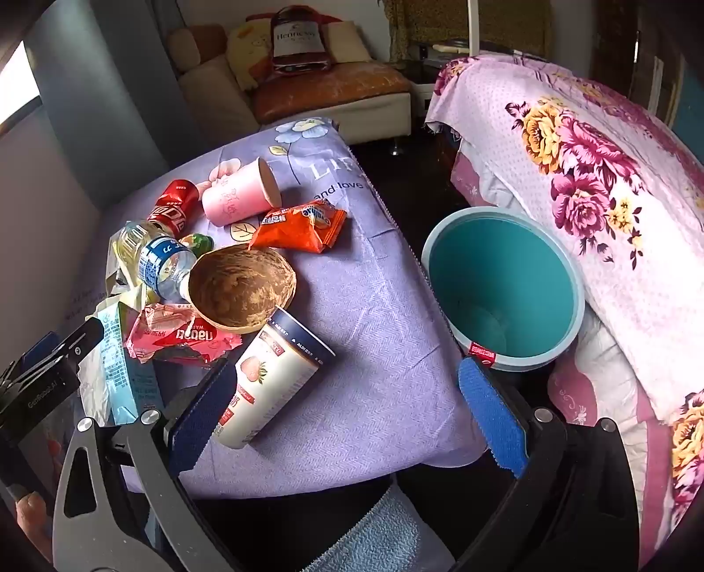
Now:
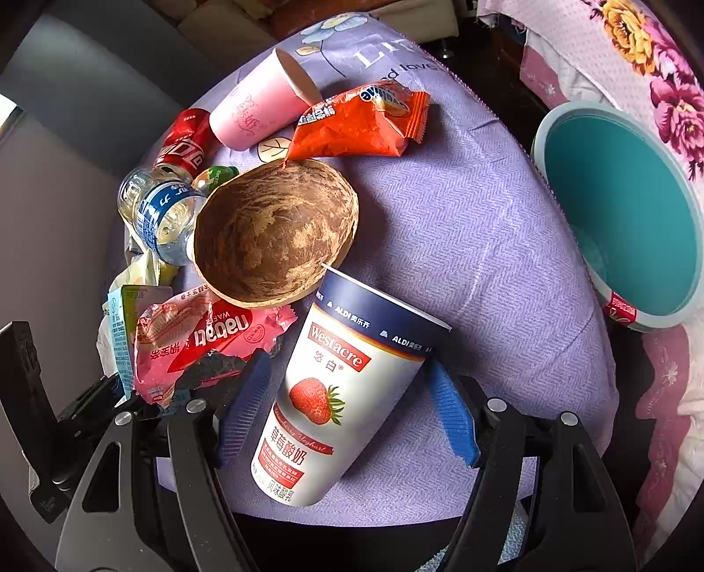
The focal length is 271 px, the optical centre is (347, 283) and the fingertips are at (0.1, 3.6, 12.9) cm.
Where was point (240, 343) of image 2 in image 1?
[203, 346]
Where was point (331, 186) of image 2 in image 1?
[278, 266]
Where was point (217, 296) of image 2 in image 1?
[199, 315]
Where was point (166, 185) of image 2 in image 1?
[165, 239]
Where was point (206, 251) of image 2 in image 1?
[194, 296]
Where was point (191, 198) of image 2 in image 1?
[184, 252]
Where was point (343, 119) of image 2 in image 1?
[290, 225]
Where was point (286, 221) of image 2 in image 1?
[245, 285]
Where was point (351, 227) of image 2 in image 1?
[291, 291]
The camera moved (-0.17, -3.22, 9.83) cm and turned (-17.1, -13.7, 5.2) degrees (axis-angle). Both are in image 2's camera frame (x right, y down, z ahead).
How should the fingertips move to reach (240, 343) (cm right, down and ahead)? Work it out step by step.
Same point in image 1: (203, 346)
Lens distortion: too large to triangulate
Depth ~ 14.0 cm
Right of the camera ~ -6.0 cm
Down from the camera ~ 3.4 cm
Offset = (right, down, depth) - fingertips = (-6.0, 3.4, 14.0) - (0.1, 3.6, 12.9) = (-6.1, -0.2, 1.1) cm
Between the fingers? no
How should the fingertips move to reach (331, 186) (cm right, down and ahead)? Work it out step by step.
Same point in image 1: (278, 266)
Lens distortion: small
Corrected for the turn = (278, 266) rotated by (17.1, 13.7, -5.2) degrees = (337, 186)
Shift in x = 337 - 331 = 6 px, too small to triangulate
Depth ~ 15.9 cm
Right of the camera ~ -1.0 cm
Down from the camera ~ -5.9 cm
Offset = (right, down, depth) - fingertips = (-1.0, -5.9, 15.9) - (0.1, 3.6, 12.9) = (-1.1, -9.5, 3.0) cm
Between the fingers? no
